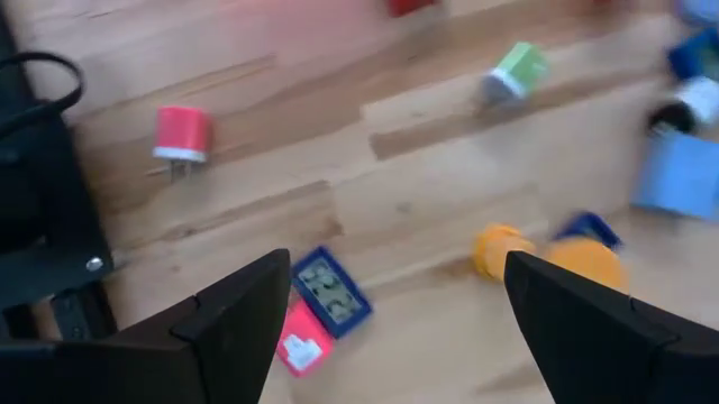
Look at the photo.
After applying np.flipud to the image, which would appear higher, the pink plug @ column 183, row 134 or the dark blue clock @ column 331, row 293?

the dark blue clock

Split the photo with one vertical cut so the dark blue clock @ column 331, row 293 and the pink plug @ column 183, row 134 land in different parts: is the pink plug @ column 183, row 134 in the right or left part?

left

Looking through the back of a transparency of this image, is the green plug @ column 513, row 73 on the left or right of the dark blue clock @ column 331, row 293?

left

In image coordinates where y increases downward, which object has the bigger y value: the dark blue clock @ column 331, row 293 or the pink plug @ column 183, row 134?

the dark blue clock

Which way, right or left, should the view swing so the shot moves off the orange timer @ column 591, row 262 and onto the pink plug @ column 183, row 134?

left

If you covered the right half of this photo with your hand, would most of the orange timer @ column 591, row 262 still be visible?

no

